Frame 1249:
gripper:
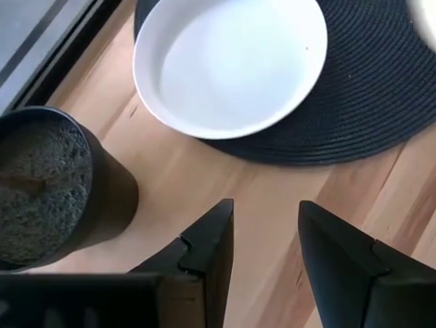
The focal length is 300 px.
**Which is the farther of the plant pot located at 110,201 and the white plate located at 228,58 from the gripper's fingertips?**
white plate

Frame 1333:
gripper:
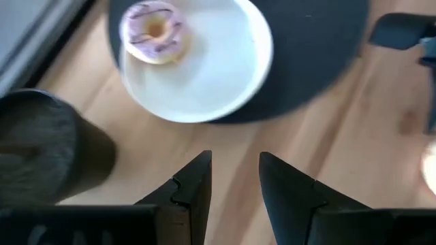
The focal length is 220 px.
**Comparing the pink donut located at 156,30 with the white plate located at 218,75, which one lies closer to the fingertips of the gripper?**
white plate

